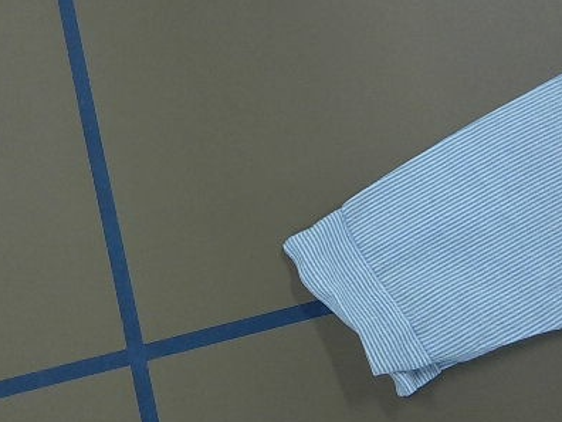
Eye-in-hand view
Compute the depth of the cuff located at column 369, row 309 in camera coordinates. 39.5 cm.
